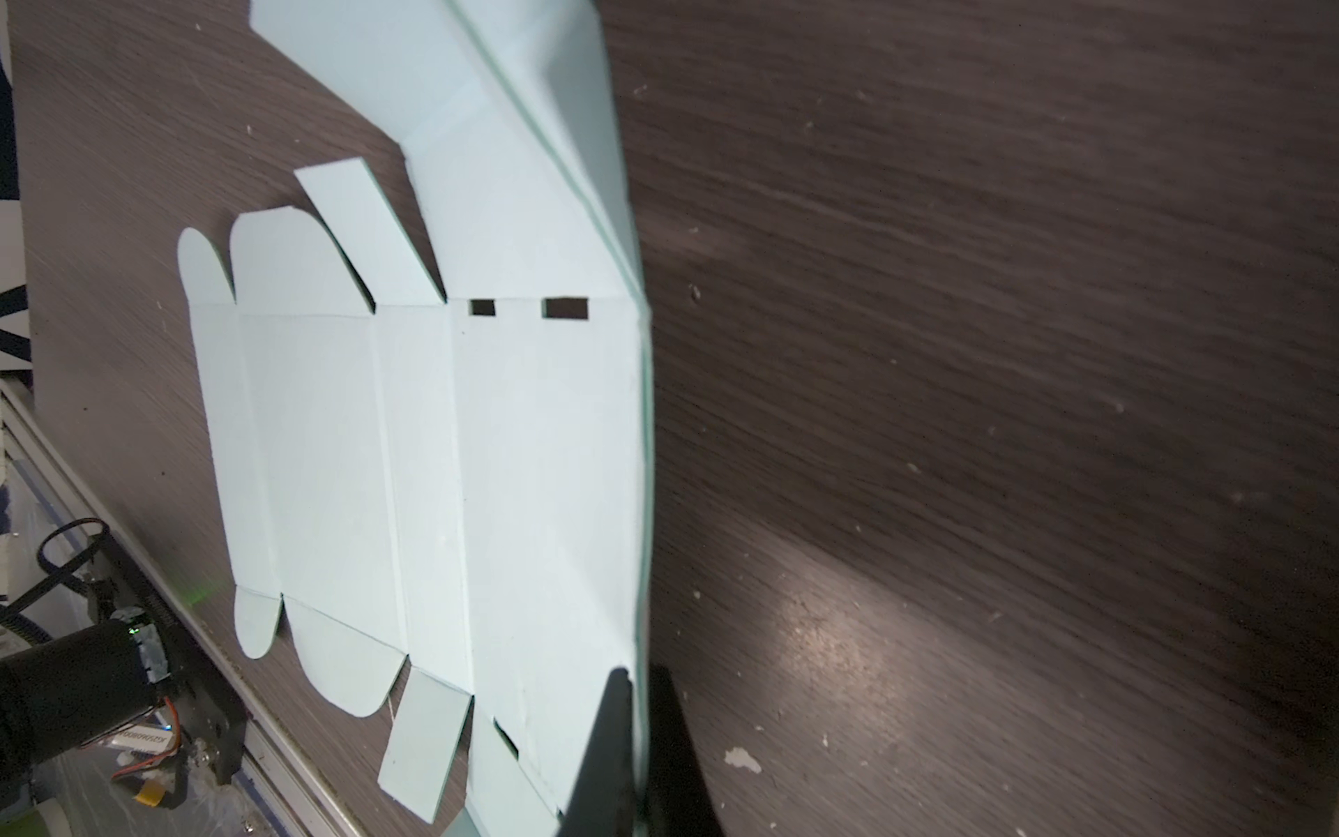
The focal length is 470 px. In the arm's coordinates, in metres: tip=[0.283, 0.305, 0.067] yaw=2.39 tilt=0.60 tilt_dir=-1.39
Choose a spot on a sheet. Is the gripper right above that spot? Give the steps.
Sheet: pixel (508, 471)
Spot straight below the gripper: (716, 585)
Error right in the image ≈ -0.064 m
Error up in the image ≈ 0.029 m
Image right, in the arm's axes = (cos(yaw), sin(yaw)) = (cos(2.39), sin(2.39)) = (-0.731, 0.683)
Image up, in the arm's axes = (-sin(yaw), cos(yaw)) = (-0.683, -0.731)
Move = error right × image right + error up × image up = -0.064 × (-0.731, 0.683) + 0.029 × (-0.683, -0.731) = (0.027, -0.065) m
Goal = tip + move = (0.283, 0.305) + (0.027, -0.065) = (0.310, 0.240) m
Distance to move = √(0.027² + (-0.065)²) = 0.070 m
Lined up (within 0.02 m)? 0.070 ≥ 0.02, so no
